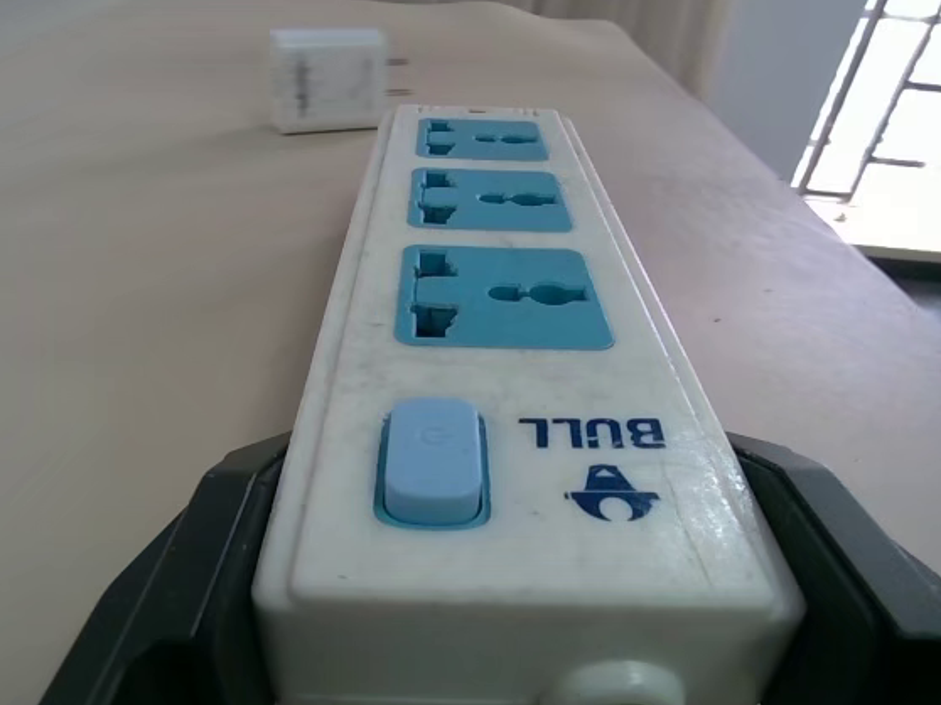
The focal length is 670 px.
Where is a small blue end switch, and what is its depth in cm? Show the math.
Position in the image: (434, 468)
Opposite edges: (385, 462), (481, 462)
Span in the image = 481 - 385 = 96 px
True span ≈ 1.1 cm
Distance from the camera = focal length × true span / span in the image = 670 × 1.1 / 96 = 7.7 cm
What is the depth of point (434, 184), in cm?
15.7
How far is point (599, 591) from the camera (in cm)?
6.6
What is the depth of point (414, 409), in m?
0.081
